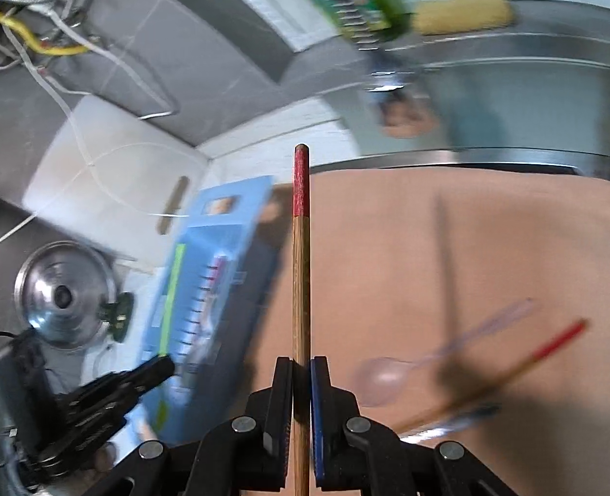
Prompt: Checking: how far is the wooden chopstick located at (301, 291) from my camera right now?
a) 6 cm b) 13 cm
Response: b

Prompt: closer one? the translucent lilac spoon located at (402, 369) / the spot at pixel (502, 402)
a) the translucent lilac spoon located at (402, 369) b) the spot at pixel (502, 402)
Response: b

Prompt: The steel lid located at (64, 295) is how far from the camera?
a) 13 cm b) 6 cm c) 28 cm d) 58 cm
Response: d

